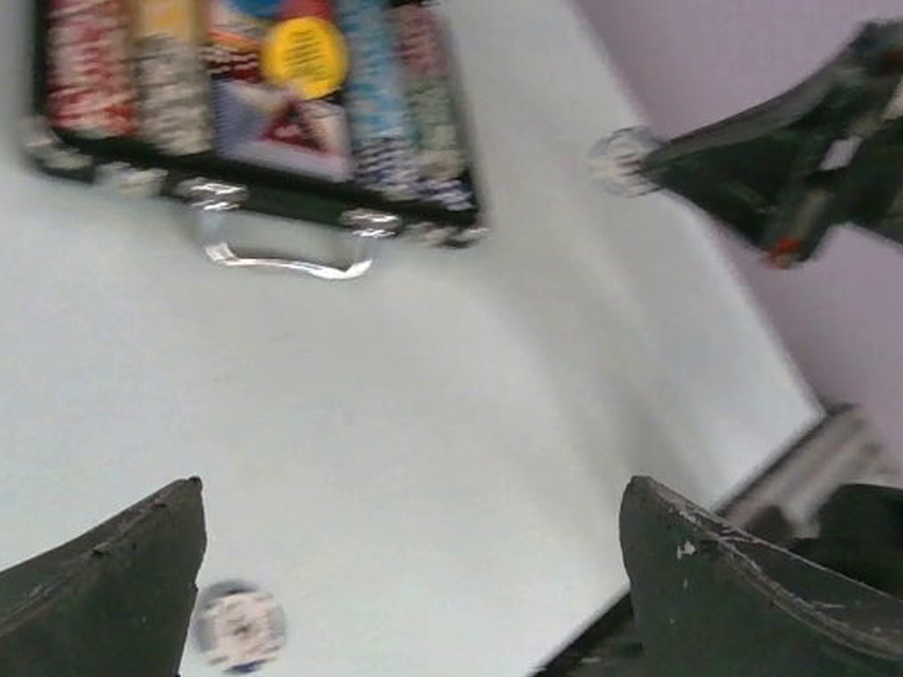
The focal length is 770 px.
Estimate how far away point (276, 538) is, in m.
0.42
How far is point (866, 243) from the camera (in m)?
0.72
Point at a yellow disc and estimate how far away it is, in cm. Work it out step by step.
Location: (304, 59)
Endpoints: (261, 58), (346, 58)
Size in pixels = 346 − 261 = 85 px
True size ≈ 5.6 cm
Distance = focal length × true size ÷ size in pixels = 770 × 5.6 ÷ 85 = 50.7 cm
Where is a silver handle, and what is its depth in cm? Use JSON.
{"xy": [215, 197], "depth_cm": 44.2}
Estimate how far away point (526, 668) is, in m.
0.48
